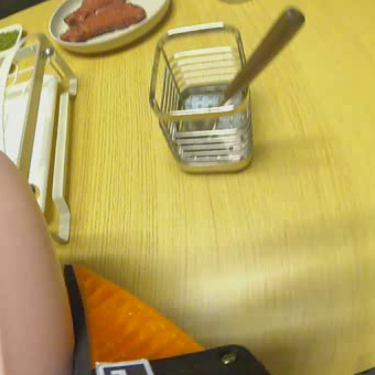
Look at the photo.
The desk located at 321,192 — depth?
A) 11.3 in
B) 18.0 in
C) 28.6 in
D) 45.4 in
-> A
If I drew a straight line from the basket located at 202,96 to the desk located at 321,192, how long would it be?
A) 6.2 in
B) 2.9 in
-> A
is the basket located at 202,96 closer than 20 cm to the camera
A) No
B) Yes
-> A
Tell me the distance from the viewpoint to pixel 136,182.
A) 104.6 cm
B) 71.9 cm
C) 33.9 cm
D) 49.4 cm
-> C
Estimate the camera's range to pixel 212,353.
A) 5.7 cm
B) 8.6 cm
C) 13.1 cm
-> B
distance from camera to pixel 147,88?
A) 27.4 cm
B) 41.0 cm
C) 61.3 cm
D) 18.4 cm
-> B
